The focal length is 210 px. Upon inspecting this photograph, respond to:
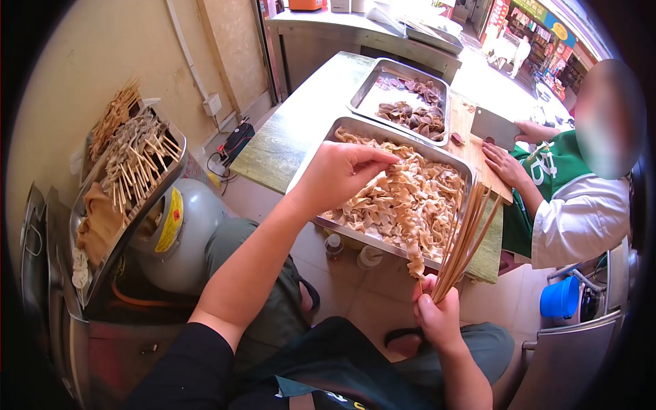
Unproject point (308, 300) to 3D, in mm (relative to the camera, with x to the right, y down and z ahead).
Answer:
(-64, 373, 729)

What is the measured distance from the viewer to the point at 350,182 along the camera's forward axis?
0.256 m

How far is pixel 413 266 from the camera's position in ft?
0.904

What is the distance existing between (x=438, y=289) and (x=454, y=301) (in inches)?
1.53

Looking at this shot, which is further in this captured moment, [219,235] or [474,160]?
[474,160]

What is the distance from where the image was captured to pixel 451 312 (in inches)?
9.03

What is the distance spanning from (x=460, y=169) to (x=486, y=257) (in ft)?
0.678

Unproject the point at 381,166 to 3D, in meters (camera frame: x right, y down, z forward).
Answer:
(0.076, -0.047, 0.275)

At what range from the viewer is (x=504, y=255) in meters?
0.546

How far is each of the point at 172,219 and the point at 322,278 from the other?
2.118 ft

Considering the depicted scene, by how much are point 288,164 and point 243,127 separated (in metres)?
0.733

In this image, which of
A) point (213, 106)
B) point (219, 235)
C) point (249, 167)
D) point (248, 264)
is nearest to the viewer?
point (248, 264)

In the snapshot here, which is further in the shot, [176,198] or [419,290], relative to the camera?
[176,198]

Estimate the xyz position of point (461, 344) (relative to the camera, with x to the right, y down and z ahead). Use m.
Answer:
(0.218, 0.227, 0.222)

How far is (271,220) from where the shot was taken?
26.3 cm

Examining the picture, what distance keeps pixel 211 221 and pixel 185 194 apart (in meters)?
0.095

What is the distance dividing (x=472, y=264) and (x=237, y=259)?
431 millimetres

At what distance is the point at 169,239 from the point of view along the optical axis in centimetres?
33.7

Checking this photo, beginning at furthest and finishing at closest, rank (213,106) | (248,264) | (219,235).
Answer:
(213,106), (219,235), (248,264)

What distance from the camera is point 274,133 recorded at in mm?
474

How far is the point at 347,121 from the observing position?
1.456 ft

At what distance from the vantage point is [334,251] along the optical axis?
733 mm

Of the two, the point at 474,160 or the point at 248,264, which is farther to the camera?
the point at 474,160
